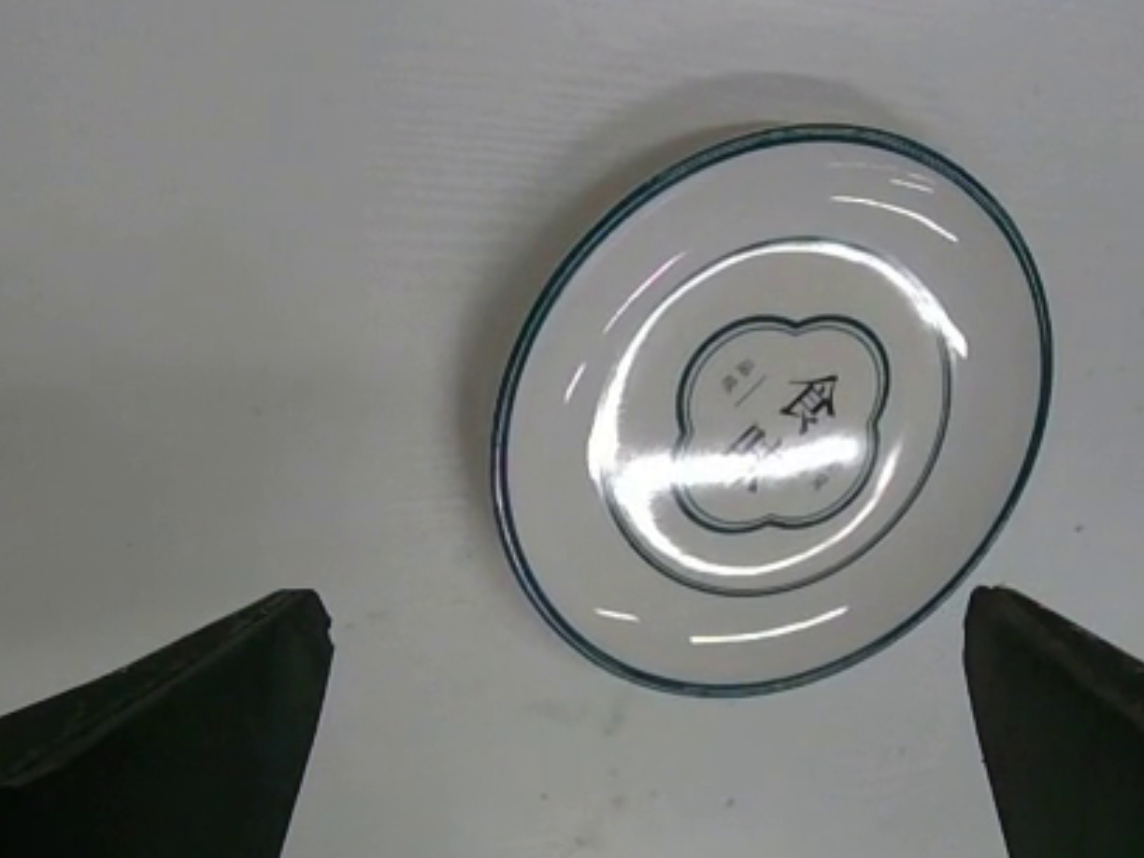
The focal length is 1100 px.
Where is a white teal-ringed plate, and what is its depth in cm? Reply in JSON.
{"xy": [775, 391], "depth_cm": 33.0}
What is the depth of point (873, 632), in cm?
37.2
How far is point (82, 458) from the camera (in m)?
0.274
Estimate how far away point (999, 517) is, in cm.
37.1
